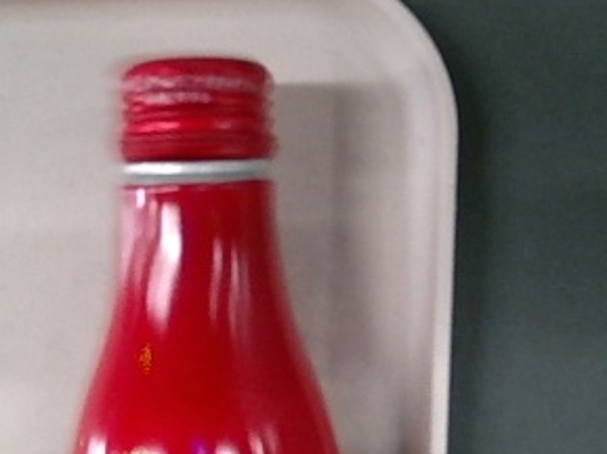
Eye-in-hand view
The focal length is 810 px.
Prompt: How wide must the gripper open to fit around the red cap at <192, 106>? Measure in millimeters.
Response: 16 millimeters.

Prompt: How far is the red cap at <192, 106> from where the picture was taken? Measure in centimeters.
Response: 12.9 centimeters.

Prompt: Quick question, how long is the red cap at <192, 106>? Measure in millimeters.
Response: 24 millimeters.

